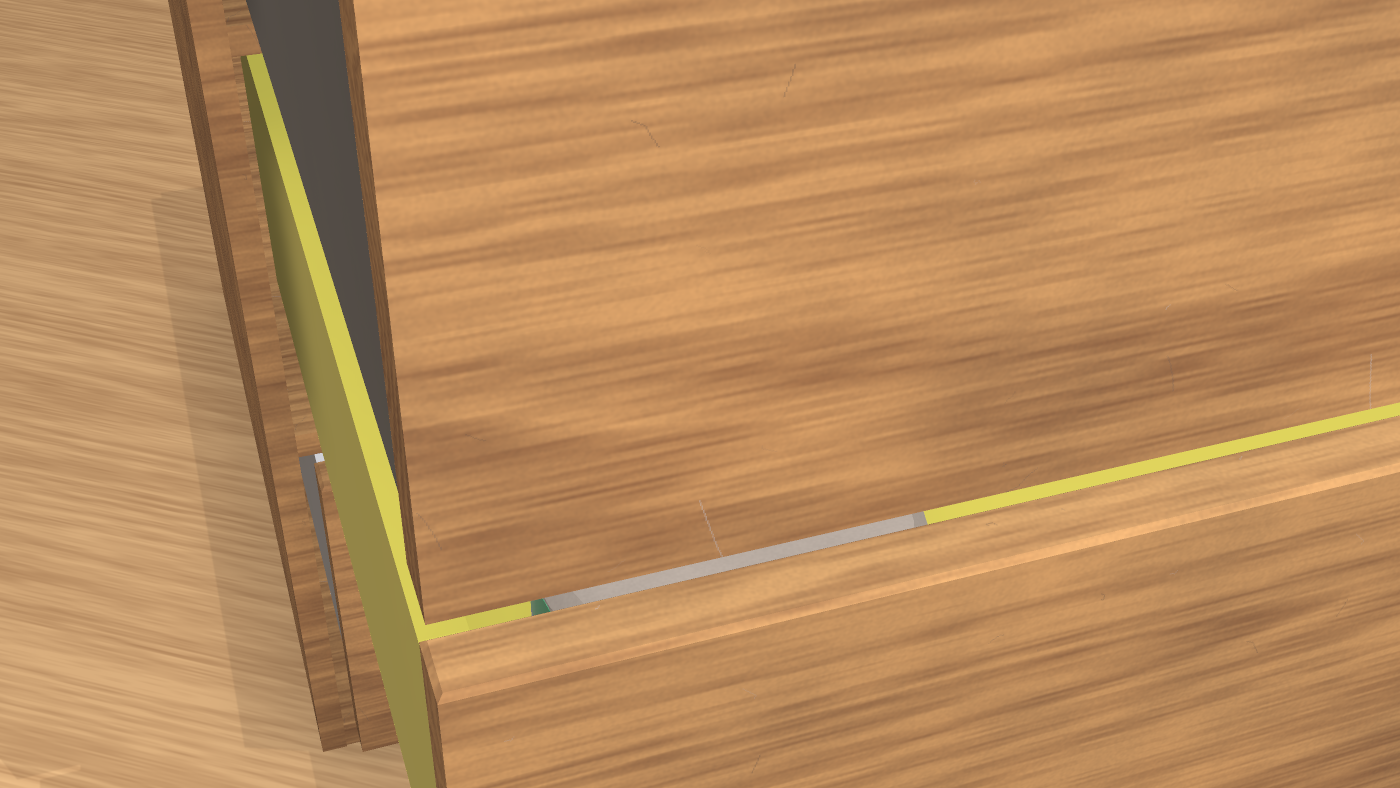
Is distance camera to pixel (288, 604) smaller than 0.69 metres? yep
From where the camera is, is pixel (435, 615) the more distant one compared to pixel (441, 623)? nope
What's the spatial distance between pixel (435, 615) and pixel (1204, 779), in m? 0.157 metres
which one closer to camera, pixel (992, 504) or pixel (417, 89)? pixel (417, 89)
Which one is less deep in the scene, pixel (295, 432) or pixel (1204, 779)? pixel (1204, 779)
